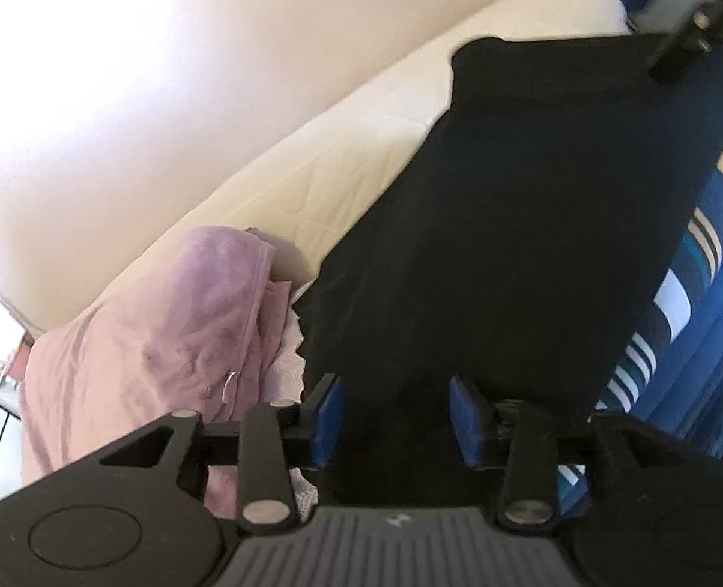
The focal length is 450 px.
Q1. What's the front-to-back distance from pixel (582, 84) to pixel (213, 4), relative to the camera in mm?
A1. Roughly 401 mm.

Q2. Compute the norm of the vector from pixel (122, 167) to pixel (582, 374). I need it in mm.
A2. Roughly 903 mm.

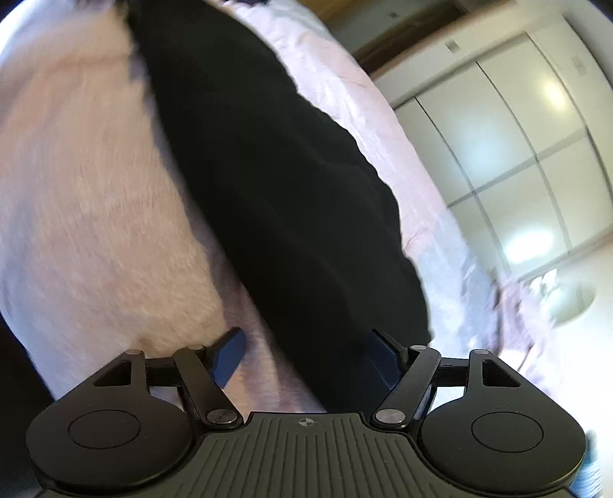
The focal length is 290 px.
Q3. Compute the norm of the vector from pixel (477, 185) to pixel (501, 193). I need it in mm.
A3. Roughly 177 mm.

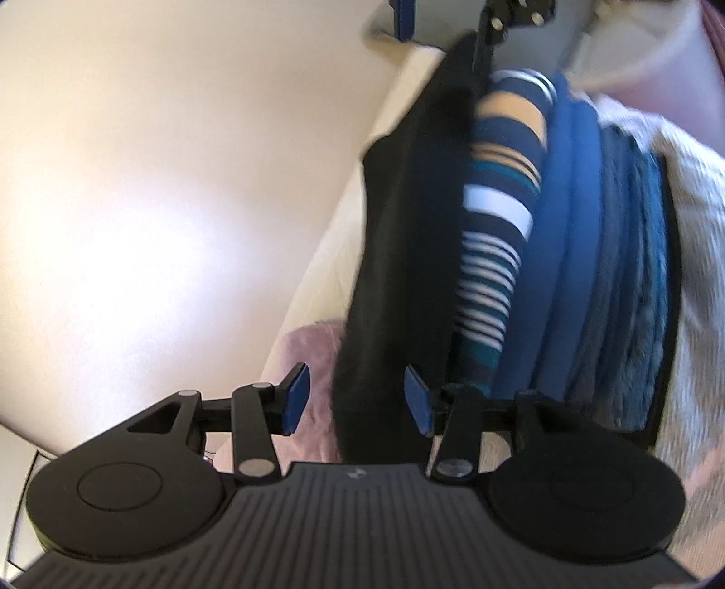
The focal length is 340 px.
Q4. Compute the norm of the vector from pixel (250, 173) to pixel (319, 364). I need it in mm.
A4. Roughly 464 mm.

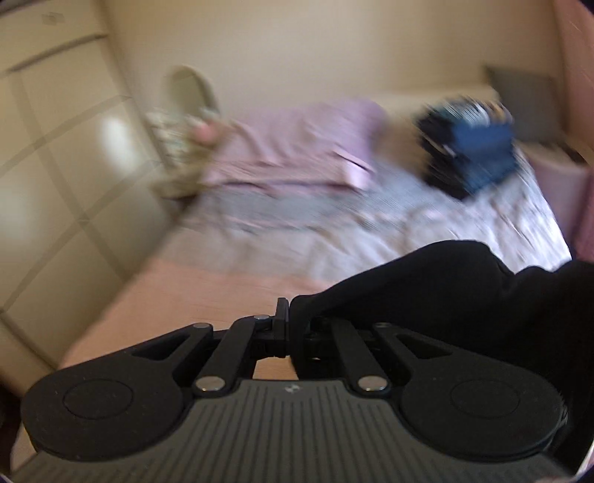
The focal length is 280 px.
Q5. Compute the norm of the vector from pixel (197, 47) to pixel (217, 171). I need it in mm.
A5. Roughly 914 mm.

